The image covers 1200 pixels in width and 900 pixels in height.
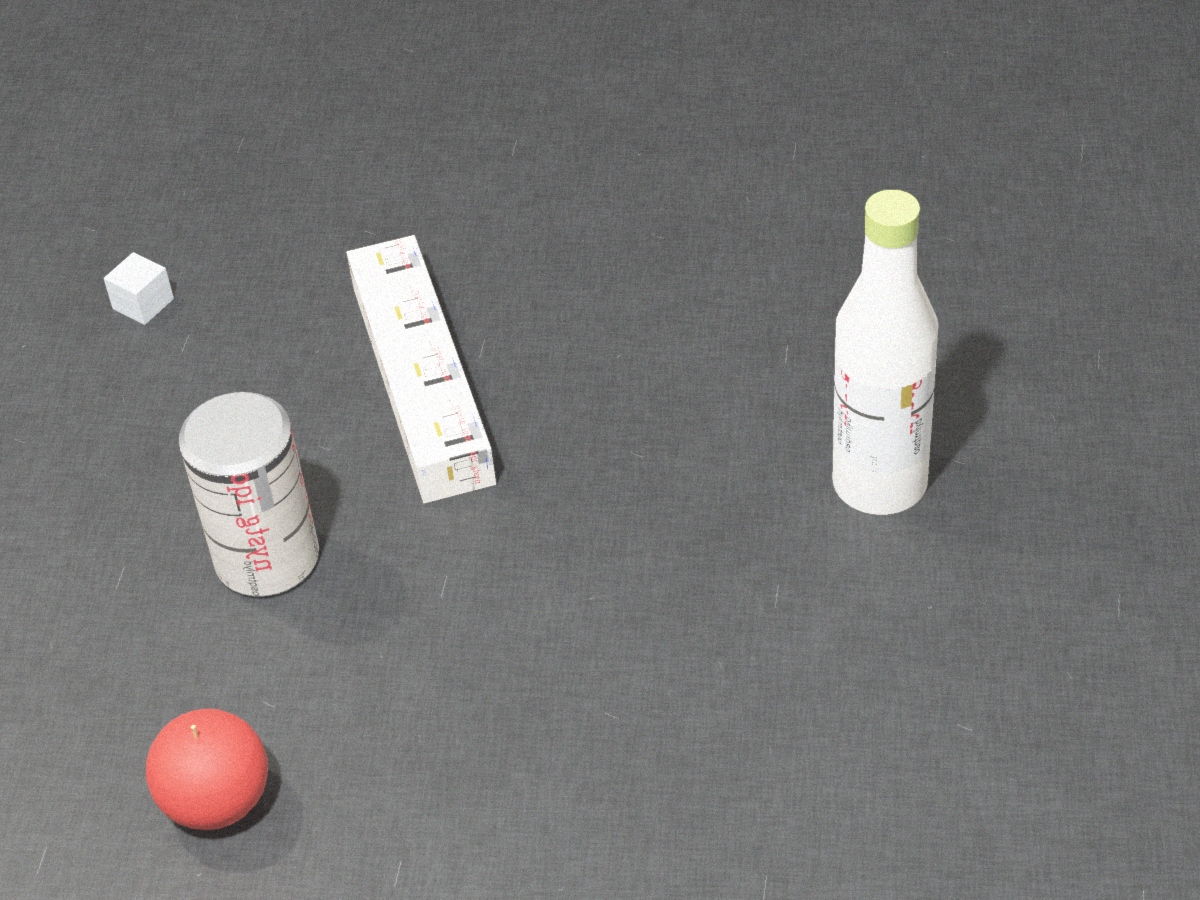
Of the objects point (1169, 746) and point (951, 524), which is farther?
point (951, 524)

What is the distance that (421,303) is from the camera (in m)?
1.562

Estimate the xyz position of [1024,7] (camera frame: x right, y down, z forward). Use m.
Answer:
(0.325, -0.338, 1.790)

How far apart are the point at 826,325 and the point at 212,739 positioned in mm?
520

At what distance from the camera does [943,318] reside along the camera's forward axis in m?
1.574

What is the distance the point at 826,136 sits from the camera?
1705 mm

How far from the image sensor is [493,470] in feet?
4.881

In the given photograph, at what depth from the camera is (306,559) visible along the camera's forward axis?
144.4 cm

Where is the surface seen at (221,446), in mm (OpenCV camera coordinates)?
(-221, -2, 1369)

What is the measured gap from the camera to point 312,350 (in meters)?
1.590

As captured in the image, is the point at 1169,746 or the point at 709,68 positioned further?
the point at 709,68

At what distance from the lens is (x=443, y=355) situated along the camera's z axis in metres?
1.528

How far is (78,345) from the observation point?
63.24 inches

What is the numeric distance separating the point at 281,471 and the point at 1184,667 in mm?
542

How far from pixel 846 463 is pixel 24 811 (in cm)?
53.2

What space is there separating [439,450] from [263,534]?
0.133 metres

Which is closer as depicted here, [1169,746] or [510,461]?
[1169,746]
